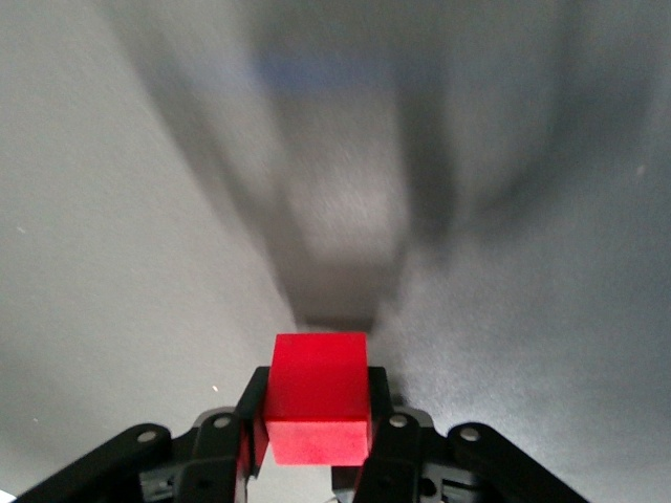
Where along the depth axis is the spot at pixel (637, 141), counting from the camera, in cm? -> 11.4cm
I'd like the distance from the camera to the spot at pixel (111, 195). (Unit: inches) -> 5.5in
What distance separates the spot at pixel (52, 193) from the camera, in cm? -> 14.2cm
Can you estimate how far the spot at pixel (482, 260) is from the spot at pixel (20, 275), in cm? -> 19.0cm
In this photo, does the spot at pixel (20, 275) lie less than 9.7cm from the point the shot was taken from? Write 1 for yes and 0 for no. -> 0
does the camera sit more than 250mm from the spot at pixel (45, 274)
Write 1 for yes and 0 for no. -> 0
